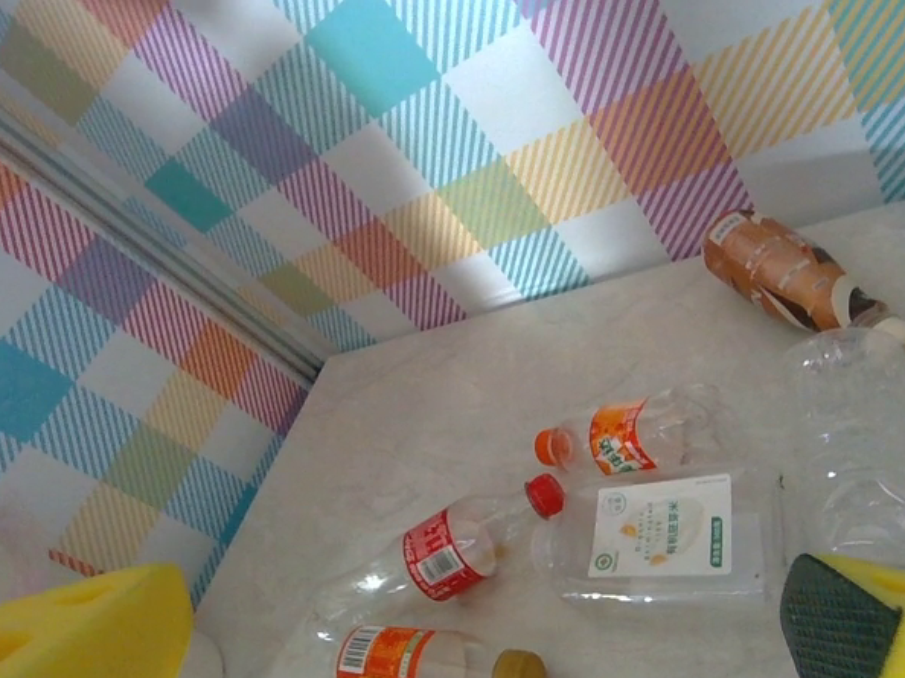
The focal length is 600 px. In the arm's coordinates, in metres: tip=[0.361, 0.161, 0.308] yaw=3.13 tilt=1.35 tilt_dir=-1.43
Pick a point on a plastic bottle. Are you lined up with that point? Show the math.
Plastic bottle: at (677, 427)
Going straight down, the gripper lands: below the picture
Error right in the picture ≈ -0.014 m
Error up in the picture ≈ 0.222 m
Picture right, in the arm's axes = (cos(yaw), sin(yaw)) = (cos(3.13), sin(3.13)) = (-1.000, 0.012)
Picture up, in the arm's axes = (-sin(yaw), cos(yaw)) = (-0.012, -1.000)
Move = error right · picture right + error up · picture up = -0.014 · (-1.000, 0.012) + 0.222 · (-0.012, -1.000) = (0.011, -0.222) m
Goal = tip + move = (0.361, 0.161) + (0.011, -0.222) = (0.372, -0.061) m
Length of the move = √(0.011² + (-0.222)²) = 0.222 m
Lined up (within 0.02 m)? 0.222 ≥ 0.02, so no
